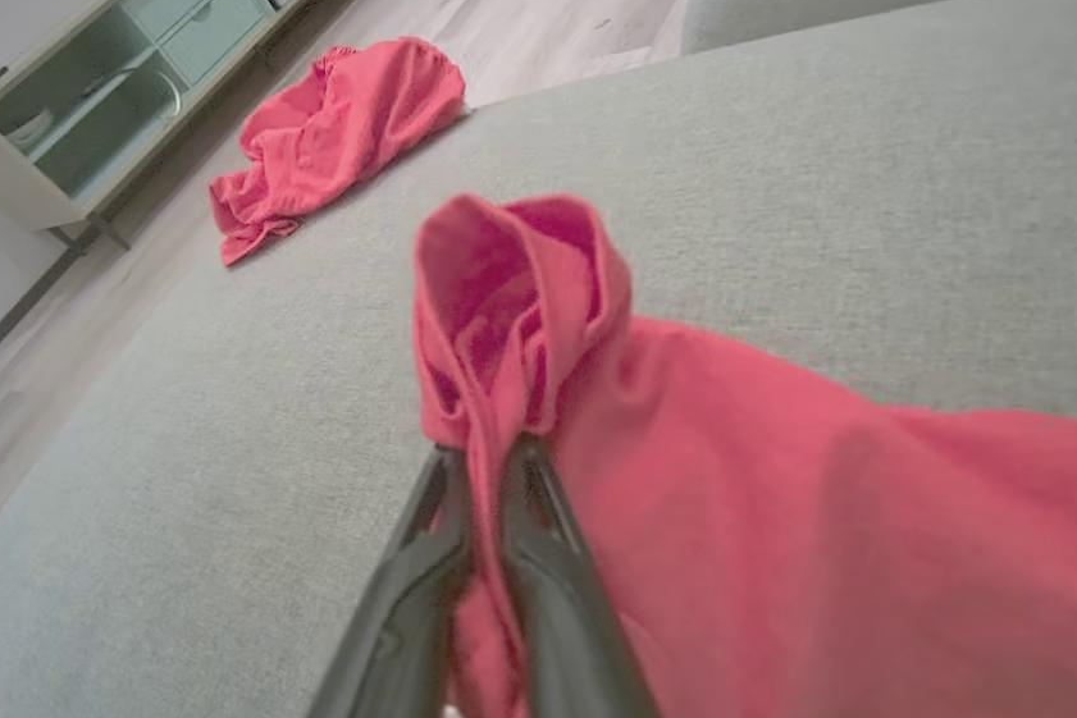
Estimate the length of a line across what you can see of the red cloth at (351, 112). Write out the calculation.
Actual size ≈ 20.2 cm
Edges: (213, 208), (440, 52)
Apparent size = √((440 - 213)² + (208 - 52)²) = 275 px
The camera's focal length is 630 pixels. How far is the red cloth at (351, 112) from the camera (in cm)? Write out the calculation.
Distance = focal length · actual size / apparent size = 630 · 20.2 / 275 = 46.3 cm
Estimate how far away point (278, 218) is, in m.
0.45
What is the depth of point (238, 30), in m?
2.07
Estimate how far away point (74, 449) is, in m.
0.42
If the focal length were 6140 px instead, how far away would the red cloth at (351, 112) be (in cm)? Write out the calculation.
Distance = focal length · actual size / apparent size = 6140 · 20.2 / 275 = 451.0 cm
